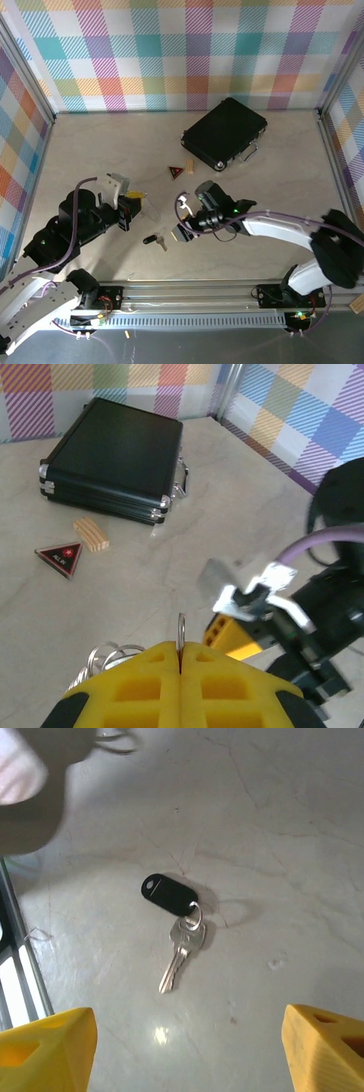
Is the pale table at (309, 841) in front of the point at (146, 962), as seen from the camera? -> yes
The keys at (176, 925) is how far from the camera? -> About 206 millimeters.
Report the depth value at the point at (291, 930). -> Maybe 172 millimeters.
